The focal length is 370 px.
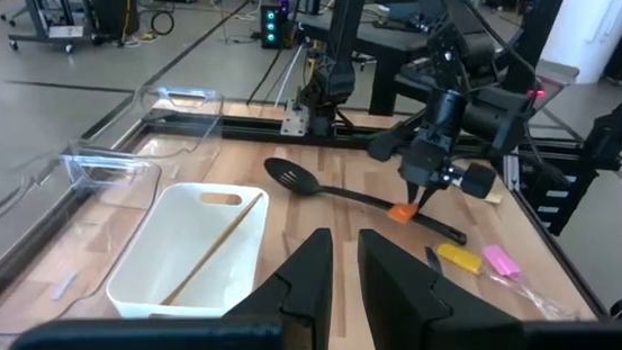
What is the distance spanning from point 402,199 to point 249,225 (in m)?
0.287

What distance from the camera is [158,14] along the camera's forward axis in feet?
16.252

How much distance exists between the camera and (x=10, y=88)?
2.939m

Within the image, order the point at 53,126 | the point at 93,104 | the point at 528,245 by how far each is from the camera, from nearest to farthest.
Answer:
the point at 528,245, the point at 53,126, the point at 93,104

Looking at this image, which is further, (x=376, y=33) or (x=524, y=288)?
(x=376, y=33)

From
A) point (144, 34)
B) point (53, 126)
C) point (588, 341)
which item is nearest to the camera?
point (588, 341)

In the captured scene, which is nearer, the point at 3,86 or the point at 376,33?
the point at 376,33

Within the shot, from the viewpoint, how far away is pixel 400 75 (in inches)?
38.57

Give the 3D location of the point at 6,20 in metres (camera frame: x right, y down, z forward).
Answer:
(-3.561, -1.800, 4.267)

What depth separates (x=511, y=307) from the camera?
0.452 meters

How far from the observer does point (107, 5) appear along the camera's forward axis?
3.942 meters

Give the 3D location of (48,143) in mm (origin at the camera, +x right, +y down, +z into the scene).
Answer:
(-1689, -202, 2341)

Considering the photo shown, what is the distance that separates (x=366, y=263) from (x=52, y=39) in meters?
4.680

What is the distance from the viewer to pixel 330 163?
71.3 centimetres

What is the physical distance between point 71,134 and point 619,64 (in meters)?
4.963

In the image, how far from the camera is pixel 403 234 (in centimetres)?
55.6

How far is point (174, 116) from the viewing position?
2.585 feet

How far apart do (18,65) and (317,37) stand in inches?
139.88

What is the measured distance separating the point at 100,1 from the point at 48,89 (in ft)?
4.803

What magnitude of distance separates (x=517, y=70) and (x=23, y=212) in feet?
2.750

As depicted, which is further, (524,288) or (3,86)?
(3,86)

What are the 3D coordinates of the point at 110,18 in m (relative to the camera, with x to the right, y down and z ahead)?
(-2.200, -1.717, 4.008)

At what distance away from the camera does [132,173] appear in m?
0.513
